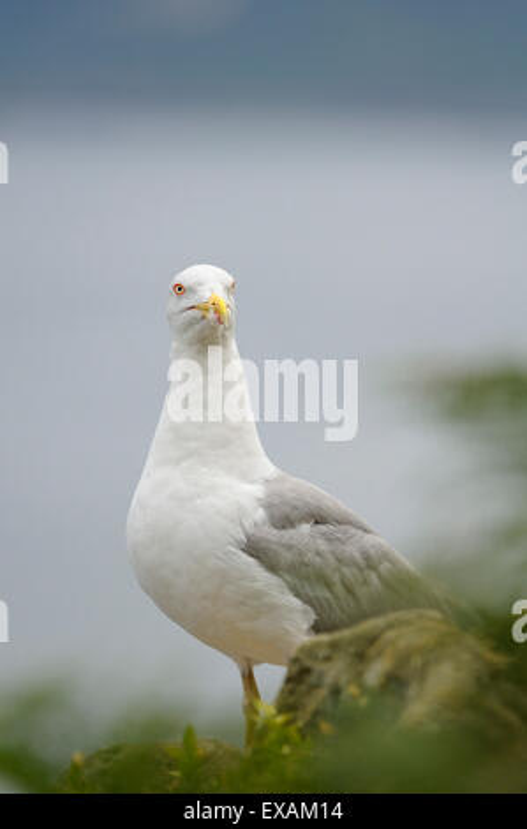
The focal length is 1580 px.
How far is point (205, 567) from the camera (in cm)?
133.4
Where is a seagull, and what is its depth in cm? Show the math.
Pixel: (247, 515)
Edge pixels: (170, 286), (300, 642)
Size in pixels = sqrt((300 - 170)^2 + (642 - 286)^2) = 379 px
Actual size: about 33.0 cm
Depth = focal length * actual size / size in pixels = 1580 * 33.0 / 379 = 137.6 cm
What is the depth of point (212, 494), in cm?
136.3
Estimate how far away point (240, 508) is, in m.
1.363
